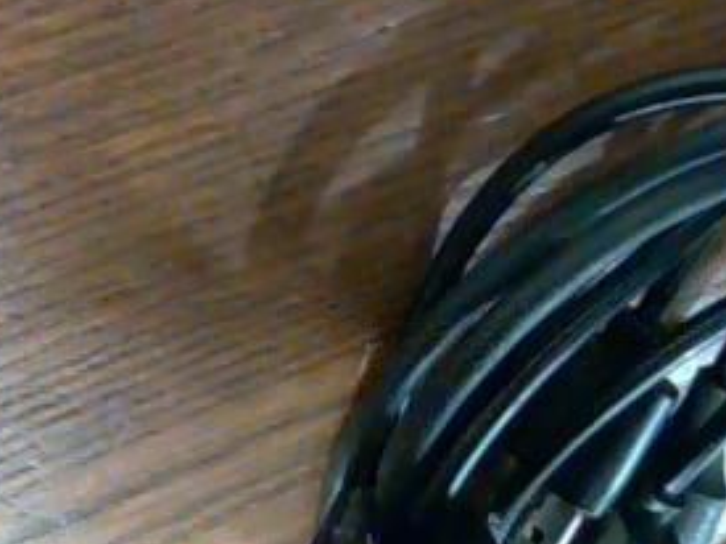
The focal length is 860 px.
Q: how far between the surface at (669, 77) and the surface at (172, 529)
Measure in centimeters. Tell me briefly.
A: As the crow flies, the surface at (669, 77) to the surface at (172, 529) is 7.4 centimeters.
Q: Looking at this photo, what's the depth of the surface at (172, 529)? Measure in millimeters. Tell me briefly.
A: From the lens, the surface at (172, 529) is about 99 millimeters away.
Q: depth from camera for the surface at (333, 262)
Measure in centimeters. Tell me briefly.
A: The surface at (333, 262) sits 9.0 centimeters from the camera.
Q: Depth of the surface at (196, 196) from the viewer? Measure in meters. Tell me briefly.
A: The surface at (196, 196) lies at roughly 0.083 meters from the camera.
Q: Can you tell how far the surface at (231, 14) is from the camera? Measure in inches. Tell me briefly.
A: Looking through the camera, the surface at (231, 14) is about 3.0 inches away.
